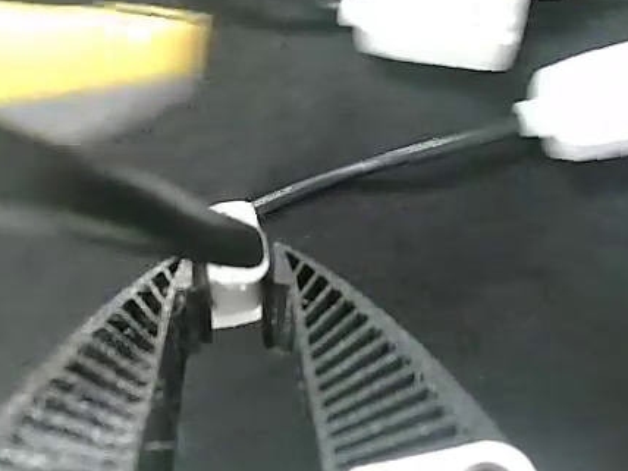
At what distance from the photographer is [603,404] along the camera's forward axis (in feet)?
0.65

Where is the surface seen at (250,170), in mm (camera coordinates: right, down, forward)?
(-23, -23, 234)

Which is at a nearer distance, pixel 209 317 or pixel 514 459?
pixel 514 459

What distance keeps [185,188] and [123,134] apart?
0.112 feet

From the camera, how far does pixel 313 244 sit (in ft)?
0.73

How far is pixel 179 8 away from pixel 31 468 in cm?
21.4

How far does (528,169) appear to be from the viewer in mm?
222

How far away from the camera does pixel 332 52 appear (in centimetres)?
24.4

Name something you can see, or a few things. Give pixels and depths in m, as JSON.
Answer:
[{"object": "small white plug", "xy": [235, 289], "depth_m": 0.126}, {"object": "counter", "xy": [586, 325], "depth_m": 0.206}]

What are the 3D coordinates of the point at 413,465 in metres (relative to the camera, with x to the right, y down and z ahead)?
(0.012, 0.027, 0.082)

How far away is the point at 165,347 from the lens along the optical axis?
0.10 m

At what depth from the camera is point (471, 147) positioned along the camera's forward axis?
0.22m

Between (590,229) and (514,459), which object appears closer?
(514,459)

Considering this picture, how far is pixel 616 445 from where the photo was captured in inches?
7.71

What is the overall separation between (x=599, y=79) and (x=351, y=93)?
0.264 ft

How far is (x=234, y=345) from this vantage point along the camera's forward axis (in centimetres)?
21.7

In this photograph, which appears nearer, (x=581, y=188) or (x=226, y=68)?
(x=581, y=188)

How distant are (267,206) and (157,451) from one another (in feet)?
0.46
